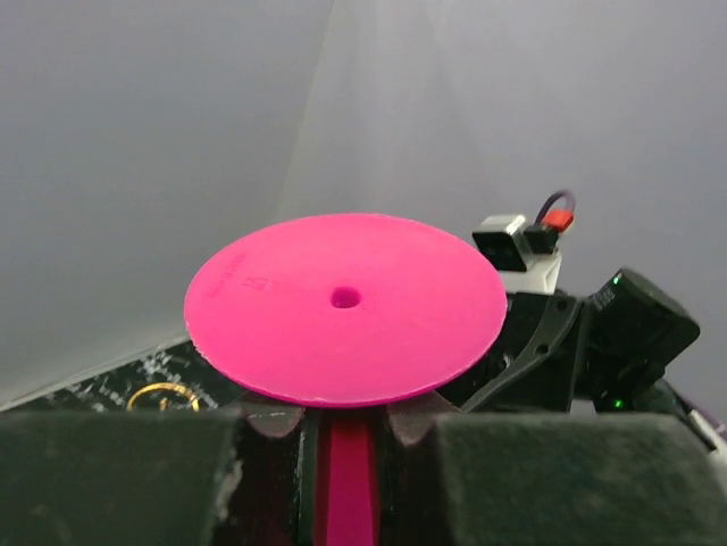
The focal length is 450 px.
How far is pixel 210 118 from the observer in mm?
772

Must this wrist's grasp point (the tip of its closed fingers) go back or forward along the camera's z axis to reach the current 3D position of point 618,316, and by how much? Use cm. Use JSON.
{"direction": "forward", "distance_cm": 18.5}

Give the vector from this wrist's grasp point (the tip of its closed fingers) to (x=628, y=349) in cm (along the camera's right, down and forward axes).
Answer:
(21.3, 3.8, 19.1)

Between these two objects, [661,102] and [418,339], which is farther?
[661,102]

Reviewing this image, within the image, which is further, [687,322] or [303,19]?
[303,19]

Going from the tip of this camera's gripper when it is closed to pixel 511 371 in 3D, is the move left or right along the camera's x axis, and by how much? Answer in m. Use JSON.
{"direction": "right", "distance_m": 0.097}

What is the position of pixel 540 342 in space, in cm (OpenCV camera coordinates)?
(11.6, 4.2, 27.8)

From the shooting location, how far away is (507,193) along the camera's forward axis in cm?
68.9

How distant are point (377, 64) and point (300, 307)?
0.779 m

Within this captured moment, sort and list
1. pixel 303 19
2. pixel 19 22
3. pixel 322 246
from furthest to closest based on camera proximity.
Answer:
pixel 303 19
pixel 19 22
pixel 322 246

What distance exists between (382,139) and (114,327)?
0.611 meters

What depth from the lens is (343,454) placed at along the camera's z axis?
81 mm

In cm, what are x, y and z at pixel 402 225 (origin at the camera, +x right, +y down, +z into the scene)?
(1.4, -1.5, 12.9)

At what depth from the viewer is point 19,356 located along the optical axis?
71.2cm

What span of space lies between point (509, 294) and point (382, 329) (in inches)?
10.59

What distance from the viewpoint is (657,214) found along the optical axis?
582mm

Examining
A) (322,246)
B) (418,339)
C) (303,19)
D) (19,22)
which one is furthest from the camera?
(303,19)

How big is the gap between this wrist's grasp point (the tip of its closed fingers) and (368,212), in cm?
72.4

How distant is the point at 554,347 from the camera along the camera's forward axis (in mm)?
271

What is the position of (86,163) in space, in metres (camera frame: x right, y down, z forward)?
(-0.401, -0.168, 0.657)

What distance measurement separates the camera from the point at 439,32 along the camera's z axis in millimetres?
698

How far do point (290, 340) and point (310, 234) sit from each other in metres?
0.042

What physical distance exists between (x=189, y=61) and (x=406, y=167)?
0.389m

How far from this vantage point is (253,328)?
0.313 feet

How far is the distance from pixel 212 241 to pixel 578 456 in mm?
956

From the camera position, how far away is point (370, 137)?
820 millimetres

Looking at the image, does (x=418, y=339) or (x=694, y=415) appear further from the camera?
(x=694, y=415)
